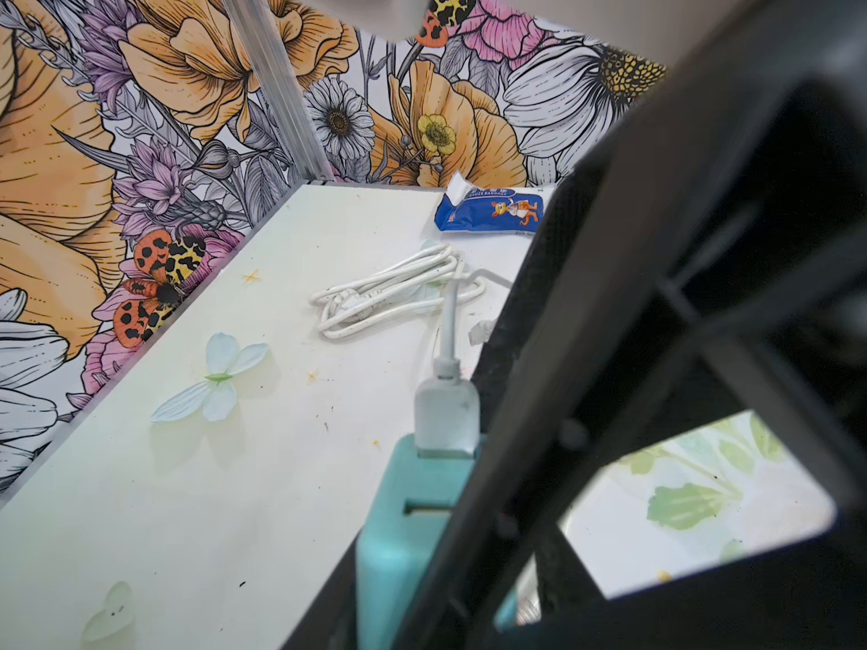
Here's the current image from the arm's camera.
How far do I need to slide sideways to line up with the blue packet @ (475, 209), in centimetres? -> right: 1.7
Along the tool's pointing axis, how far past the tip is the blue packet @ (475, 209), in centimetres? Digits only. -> 42.4
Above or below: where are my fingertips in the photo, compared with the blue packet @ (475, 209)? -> below
